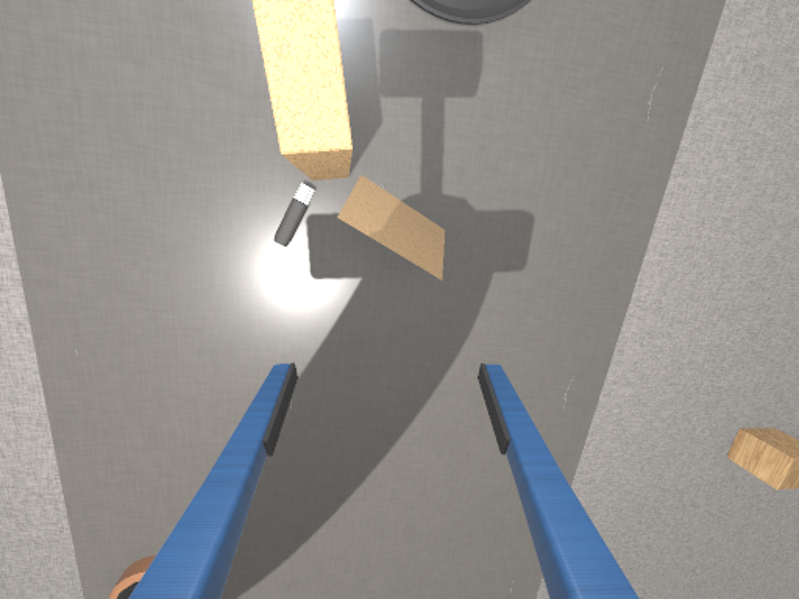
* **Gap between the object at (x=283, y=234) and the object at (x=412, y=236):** 2.6 cm
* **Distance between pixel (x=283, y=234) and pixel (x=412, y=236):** 11.2 cm
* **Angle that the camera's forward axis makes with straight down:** 19 deg
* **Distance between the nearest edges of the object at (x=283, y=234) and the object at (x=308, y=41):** 0.6 cm
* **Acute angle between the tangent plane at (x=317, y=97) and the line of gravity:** 90 deg
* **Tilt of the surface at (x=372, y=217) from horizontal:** 58 deg
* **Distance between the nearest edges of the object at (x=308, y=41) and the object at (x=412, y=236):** 0.8 cm
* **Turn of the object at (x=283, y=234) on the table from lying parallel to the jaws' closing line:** 61 deg
